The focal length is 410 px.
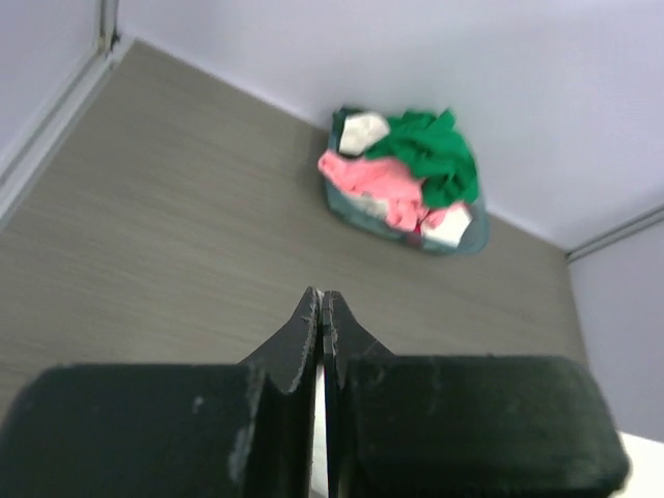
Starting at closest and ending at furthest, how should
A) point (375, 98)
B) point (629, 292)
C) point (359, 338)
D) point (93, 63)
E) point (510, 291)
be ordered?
point (359, 338), point (93, 63), point (375, 98), point (510, 291), point (629, 292)

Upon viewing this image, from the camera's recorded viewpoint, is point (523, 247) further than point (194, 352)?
Yes

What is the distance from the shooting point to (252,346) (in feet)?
1.857

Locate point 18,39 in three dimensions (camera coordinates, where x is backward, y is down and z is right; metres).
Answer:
(-0.481, -0.252, -0.375)

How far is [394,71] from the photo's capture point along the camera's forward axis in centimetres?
72.6

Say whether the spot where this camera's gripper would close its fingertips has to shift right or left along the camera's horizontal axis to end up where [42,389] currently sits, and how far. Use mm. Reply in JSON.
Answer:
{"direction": "left", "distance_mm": 20}

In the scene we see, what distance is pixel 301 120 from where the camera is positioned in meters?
0.813

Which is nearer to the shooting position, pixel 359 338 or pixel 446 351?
pixel 359 338

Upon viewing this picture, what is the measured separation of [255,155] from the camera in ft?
2.361

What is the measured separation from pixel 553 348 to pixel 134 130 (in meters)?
0.908

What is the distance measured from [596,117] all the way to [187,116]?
747 millimetres

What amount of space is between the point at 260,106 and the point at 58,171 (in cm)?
37.0

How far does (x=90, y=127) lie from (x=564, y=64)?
768 mm

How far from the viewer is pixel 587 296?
102.9 cm

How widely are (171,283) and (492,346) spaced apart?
0.591 metres

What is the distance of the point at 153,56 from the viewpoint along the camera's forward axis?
0.711 meters

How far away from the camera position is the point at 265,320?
591mm

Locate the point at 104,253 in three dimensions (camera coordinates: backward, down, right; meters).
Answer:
(-0.528, 0.003, -0.299)

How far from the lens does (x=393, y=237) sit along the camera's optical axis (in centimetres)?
76.1

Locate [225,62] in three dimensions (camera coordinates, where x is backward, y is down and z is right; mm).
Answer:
(-746, -348, -198)

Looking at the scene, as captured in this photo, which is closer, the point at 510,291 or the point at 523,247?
the point at 510,291

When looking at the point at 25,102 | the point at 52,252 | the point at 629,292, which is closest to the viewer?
the point at 52,252

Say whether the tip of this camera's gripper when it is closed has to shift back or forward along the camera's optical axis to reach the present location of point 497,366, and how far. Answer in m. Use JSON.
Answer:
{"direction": "back", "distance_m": 0.115}

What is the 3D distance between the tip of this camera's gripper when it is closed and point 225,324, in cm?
44.5

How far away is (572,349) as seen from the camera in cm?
89.5

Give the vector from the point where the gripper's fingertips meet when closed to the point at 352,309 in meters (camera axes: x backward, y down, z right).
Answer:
(-0.520, 0.078, 0.035)

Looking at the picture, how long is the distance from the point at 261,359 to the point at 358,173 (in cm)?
61.6
